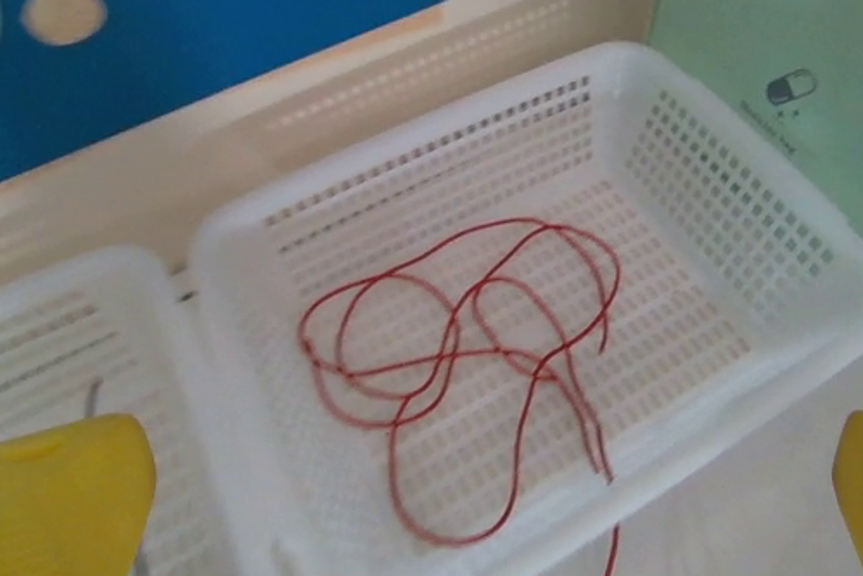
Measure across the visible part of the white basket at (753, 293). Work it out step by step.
Physical size ~ 35.4 cm
Edges: (244, 453), (821, 197)
Size in the image = sqrt((821 - 244)**2 + (453 - 197)**2) = 631 px
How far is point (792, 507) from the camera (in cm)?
40.5
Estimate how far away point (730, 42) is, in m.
0.458
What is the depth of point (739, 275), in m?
0.467
